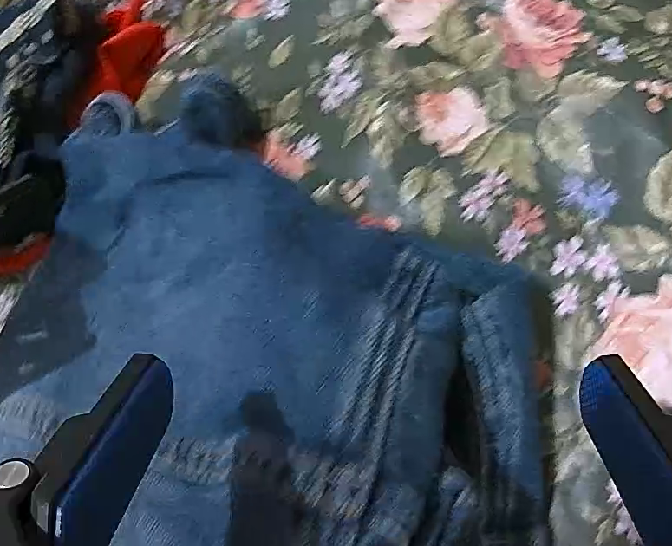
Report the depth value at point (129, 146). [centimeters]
Somewhere near 21.3 cm.
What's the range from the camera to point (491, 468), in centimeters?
Depth: 17.4 cm.
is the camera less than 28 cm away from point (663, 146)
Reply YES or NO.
YES
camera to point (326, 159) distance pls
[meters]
Approximately 0.261 m.
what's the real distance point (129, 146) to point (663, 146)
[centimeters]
About 23.1 cm apart.
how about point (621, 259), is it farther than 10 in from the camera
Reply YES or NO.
NO
